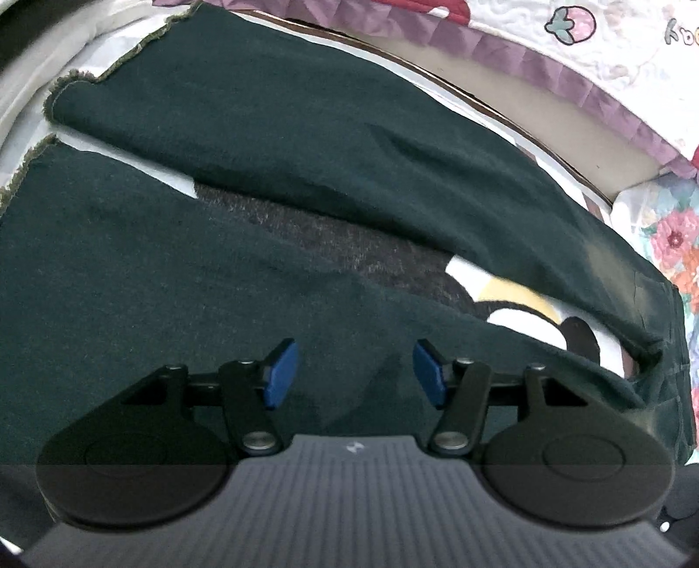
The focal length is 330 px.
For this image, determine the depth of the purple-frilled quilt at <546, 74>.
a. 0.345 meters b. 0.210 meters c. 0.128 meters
a.
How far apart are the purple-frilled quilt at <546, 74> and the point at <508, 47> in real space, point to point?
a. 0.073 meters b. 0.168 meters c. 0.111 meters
a.
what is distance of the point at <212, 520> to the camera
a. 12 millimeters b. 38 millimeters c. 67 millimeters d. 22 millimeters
b.
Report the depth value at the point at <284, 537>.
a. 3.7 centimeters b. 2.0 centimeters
a.
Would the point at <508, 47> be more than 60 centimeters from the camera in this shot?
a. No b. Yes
a.
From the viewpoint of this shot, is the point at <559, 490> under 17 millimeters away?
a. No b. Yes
a.
